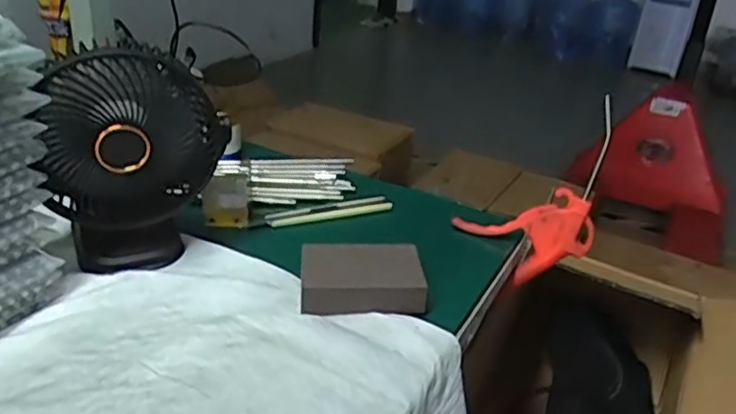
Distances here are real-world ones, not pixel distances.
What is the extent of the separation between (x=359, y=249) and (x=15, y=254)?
26.1 centimetres

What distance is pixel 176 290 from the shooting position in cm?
54.0

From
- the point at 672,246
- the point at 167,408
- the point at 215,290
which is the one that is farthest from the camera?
the point at 672,246

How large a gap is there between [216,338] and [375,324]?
11.8 cm

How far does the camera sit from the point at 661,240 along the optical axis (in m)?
2.13

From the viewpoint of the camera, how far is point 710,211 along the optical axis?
81.02 inches

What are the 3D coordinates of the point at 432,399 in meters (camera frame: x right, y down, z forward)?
(0.045, 0.134, 0.469)

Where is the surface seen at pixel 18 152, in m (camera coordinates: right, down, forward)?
(-0.238, -0.037, 0.456)

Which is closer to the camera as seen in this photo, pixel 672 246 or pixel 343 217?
pixel 343 217

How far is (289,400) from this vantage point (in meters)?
0.45

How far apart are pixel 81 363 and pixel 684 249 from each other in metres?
2.05

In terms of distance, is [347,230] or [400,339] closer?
[400,339]

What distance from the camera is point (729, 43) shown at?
86.91 inches

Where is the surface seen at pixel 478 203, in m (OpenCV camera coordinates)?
(0.244, -0.007, 1.485)

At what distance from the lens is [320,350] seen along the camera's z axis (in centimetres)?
48.8

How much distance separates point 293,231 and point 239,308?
0.444 ft

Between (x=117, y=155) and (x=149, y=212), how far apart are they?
0.235 feet

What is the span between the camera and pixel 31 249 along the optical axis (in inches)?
19.44

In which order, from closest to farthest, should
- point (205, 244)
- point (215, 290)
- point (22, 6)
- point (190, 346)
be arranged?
point (190, 346) < point (215, 290) < point (205, 244) < point (22, 6)

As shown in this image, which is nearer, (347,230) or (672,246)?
(347,230)

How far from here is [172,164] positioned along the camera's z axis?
57.1cm

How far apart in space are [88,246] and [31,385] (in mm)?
151

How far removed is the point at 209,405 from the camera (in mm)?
439
